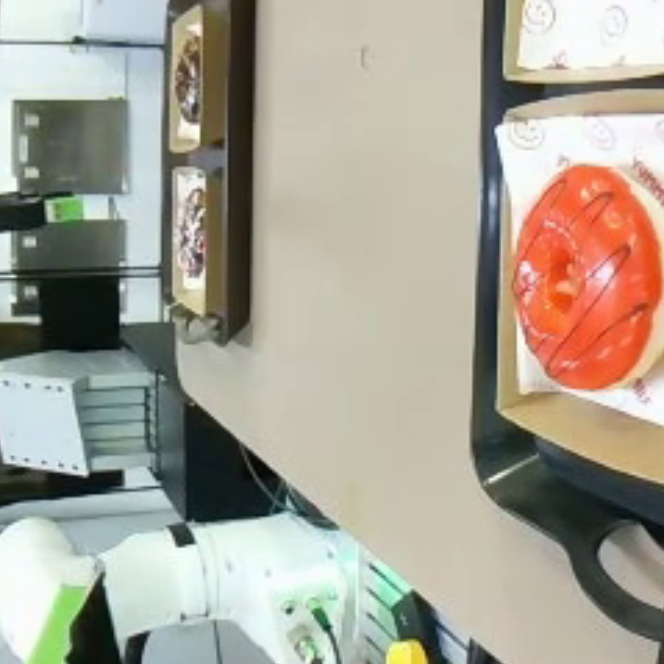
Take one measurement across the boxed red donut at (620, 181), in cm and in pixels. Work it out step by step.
True size: about 15.2 cm
Edges: (619, 93), (619, 470)
Apparent size = 470 - 93 = 377 px
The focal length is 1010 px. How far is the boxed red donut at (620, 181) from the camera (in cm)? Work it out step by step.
Depth = focal length * true size / apparent size = 1010 * 15.2 / 377 = 40.7 cm
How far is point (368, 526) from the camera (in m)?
0.72
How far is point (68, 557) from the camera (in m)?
1.06
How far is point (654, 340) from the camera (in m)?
0.38
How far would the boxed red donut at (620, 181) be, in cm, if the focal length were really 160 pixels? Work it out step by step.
Depth = focal length * true size / apparent size = 160 * 15.2 / 377 = 6.5 cm
